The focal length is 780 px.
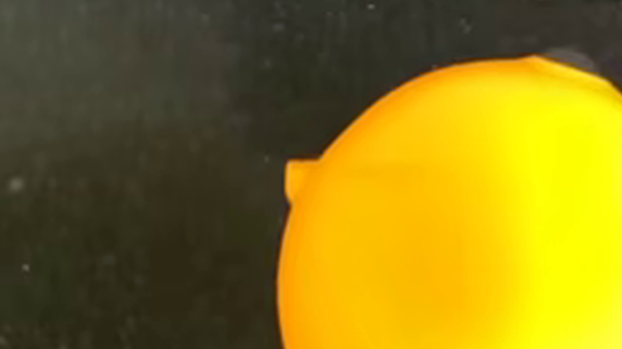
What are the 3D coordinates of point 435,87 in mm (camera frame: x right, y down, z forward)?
(14, -10, 87)

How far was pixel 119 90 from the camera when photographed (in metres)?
0.248

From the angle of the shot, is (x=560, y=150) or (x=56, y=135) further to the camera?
(x=56, y=135)

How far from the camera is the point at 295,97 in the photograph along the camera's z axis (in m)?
0.235

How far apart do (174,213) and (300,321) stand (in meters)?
0.156

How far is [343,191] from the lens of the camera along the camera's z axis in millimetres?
82

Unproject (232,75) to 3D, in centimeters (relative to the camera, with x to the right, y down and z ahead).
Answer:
(-2.2, -2.9, 24.2)

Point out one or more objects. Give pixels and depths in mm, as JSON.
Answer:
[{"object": "orange toy", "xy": [495, 304], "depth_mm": 70}]

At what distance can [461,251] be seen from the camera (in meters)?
0.073

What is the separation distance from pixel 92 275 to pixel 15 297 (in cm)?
2.3

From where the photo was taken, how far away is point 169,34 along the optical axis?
0.250 metres

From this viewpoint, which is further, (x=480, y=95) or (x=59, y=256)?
(x=59, y=256)

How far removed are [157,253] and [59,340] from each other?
35mm

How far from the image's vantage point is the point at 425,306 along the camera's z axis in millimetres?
72

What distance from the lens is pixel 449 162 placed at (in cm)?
7.8

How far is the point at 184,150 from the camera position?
23.7cm

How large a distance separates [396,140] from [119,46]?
186mm

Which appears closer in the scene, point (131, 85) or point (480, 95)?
point (480, 95)
